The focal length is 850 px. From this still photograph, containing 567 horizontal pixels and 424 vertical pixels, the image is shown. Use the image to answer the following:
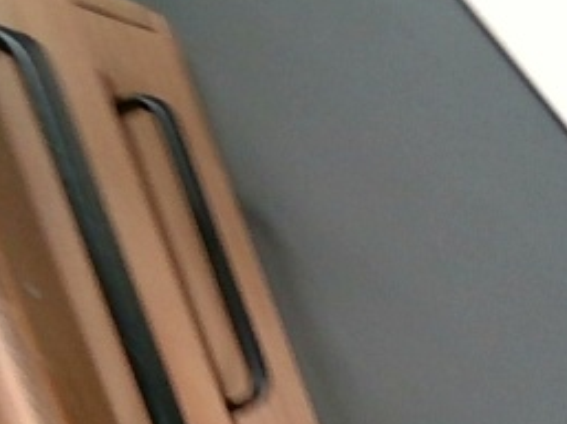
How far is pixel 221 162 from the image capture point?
1.843 ft

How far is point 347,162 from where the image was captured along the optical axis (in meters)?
0.536

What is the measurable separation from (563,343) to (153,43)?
0.304m

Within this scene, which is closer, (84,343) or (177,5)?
(84,343)

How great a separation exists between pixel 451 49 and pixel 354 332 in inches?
7.14

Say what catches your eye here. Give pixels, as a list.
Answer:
- black wire handle [102,232]

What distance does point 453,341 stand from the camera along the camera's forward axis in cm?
51.8

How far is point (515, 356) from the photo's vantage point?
506mm

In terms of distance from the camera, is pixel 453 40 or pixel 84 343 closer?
pixel 84 343

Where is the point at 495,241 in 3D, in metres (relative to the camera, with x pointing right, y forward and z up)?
(0.128, 0.508, -0.018)

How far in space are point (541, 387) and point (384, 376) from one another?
0.098 metres

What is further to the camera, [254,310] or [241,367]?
[254,310]

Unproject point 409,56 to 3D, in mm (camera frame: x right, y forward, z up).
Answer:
(76, 522, 91)

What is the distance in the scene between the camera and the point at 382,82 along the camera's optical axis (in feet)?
1.729

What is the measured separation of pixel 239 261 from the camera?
1.726 ft

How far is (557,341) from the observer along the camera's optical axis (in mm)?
498

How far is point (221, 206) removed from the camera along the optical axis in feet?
1.750

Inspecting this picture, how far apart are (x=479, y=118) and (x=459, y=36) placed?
49 mm
